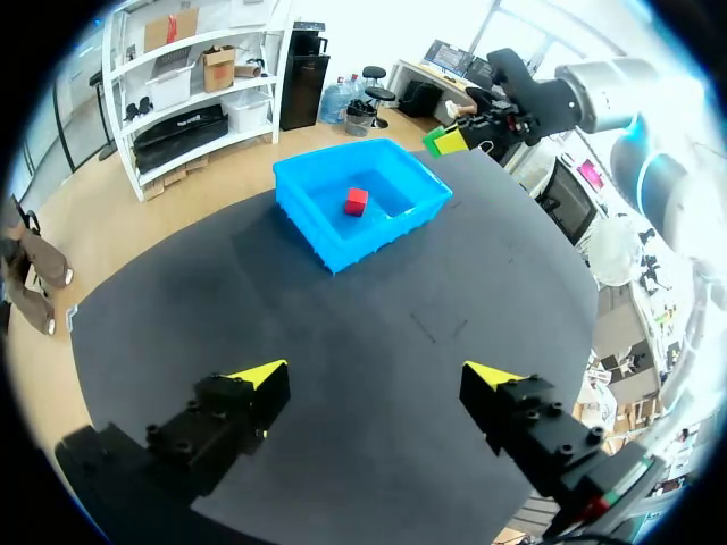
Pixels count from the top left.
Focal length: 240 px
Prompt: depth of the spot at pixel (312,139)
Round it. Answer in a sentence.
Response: I'd say 1.63 m.

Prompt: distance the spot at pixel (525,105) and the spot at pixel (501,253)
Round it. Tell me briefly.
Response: Roughly 0.32 m.

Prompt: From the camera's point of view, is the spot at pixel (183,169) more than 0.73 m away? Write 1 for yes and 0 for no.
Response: 1

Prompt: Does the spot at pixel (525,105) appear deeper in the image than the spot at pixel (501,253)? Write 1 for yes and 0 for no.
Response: 0

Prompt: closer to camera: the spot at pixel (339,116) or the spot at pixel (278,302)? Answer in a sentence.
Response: The spot at pixel (278,302) is closer to the camera.

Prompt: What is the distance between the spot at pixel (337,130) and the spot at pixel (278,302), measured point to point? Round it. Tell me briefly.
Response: About 2.03 m.

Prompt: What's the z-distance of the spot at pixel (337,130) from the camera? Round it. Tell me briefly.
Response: Roughly 1.79 m from the viewpoint.

